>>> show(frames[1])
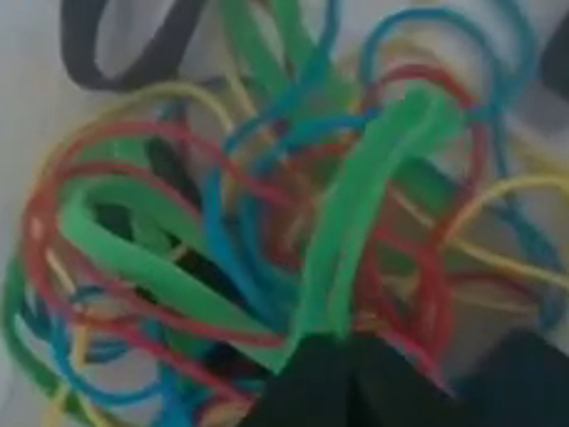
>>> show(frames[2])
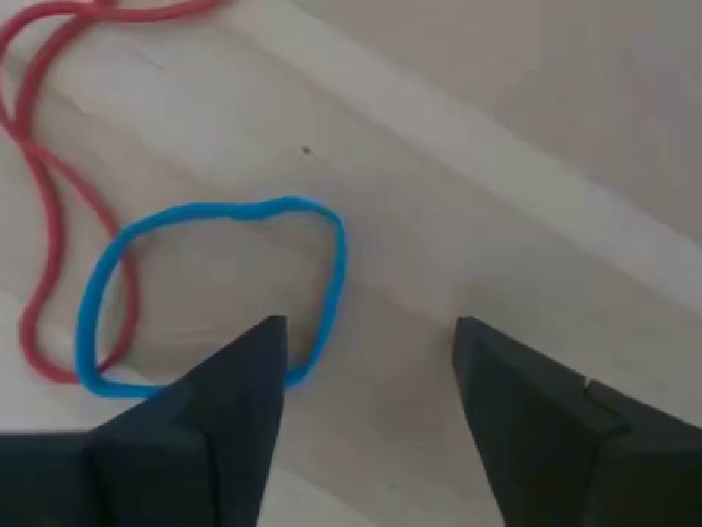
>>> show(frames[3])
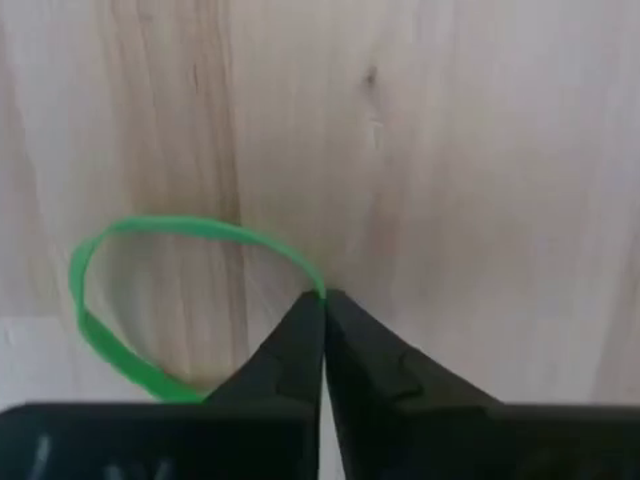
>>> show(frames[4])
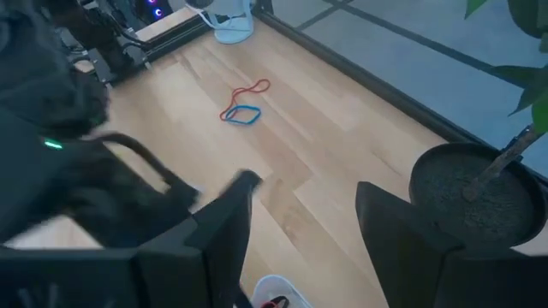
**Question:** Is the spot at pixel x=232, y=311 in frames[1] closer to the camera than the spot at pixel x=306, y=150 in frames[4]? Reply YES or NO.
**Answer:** YES

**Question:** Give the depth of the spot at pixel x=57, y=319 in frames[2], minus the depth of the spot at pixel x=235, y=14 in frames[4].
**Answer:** -22.6 in

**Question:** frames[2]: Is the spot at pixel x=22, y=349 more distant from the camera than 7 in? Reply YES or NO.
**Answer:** NO

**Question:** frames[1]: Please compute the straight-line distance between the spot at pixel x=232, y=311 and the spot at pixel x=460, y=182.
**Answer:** 2.1 in

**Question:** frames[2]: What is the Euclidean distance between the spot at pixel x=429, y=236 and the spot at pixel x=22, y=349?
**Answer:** 3.6 in

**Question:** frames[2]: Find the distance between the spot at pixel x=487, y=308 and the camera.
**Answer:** 3.8 in

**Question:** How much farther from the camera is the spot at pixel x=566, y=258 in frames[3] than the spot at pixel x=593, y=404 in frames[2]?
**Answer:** 1.2 in

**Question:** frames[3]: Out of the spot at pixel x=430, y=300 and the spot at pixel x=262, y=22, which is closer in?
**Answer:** The spot at pixel x=262, y=22

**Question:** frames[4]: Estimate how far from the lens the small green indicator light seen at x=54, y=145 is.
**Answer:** 5.7 in

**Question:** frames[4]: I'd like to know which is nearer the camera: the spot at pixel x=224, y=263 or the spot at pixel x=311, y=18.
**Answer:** The spot at pixel x=224, y=263

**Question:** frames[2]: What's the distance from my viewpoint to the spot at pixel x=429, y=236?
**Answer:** 3.8 in

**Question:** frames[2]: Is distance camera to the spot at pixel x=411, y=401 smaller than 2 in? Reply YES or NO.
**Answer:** NO

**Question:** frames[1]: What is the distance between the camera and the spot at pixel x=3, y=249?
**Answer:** 7.1 in

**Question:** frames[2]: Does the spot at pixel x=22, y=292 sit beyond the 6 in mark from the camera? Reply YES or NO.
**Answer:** NO

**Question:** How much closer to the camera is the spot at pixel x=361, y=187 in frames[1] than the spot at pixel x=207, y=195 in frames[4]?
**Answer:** 12.2 in

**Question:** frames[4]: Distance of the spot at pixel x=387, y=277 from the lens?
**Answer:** 3.2 in

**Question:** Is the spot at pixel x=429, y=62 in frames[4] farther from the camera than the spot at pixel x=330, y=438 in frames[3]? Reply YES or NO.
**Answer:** YES

